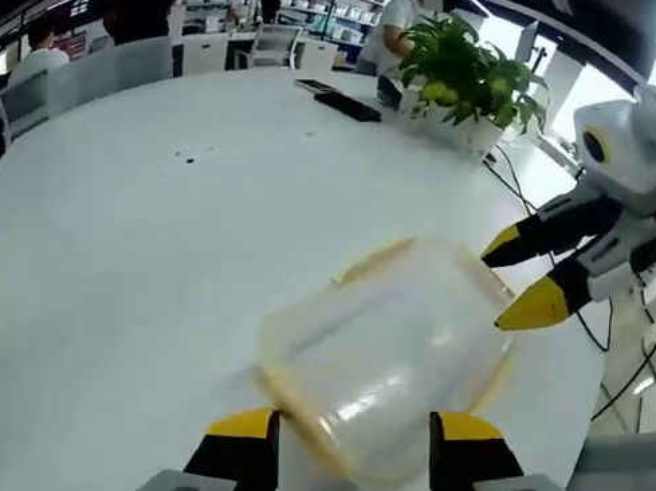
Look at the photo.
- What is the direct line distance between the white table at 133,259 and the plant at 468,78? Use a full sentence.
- Taking depth into account, the white table at 133,259 and the plant at 468,78 are 655 mm apart.
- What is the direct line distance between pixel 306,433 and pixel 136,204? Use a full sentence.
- Taking depth into account, pixel 306,433 and pixel 136,204 are 293 mm apart.
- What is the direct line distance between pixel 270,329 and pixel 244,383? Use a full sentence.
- Taking depth into account, pixel 270,329 and pixel 244,383 are 47 mm apart.
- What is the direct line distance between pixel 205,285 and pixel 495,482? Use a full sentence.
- Taking depth into account, pixel 205,285 and pixel 495,482 are 232 mm apart.
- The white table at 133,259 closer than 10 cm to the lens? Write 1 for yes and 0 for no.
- 0
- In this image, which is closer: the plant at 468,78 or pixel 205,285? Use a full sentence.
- The nearer to the camera, of the plant at 468,78 and pixel 205,285, is pixel 205,285.
